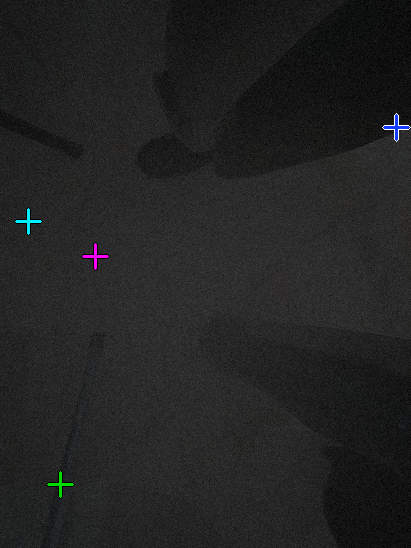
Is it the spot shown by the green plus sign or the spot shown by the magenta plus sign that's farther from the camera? the spot shown by the magenta plus sign
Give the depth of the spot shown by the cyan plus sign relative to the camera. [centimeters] 59.7 cm
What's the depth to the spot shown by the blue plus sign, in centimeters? 7.4 cm
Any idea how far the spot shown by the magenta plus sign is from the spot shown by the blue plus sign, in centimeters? 59.9 cm
